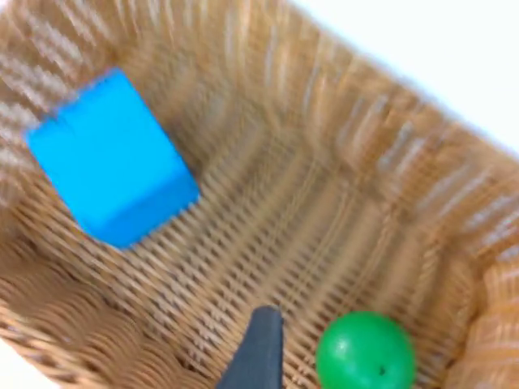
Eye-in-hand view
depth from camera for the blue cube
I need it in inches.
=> From the viewpoint of this photo, the blue cube is 8.4 inches away.
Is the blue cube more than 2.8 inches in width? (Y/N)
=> N
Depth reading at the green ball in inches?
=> In camera coordinates, the green ball has a depth of 8.6 inches.
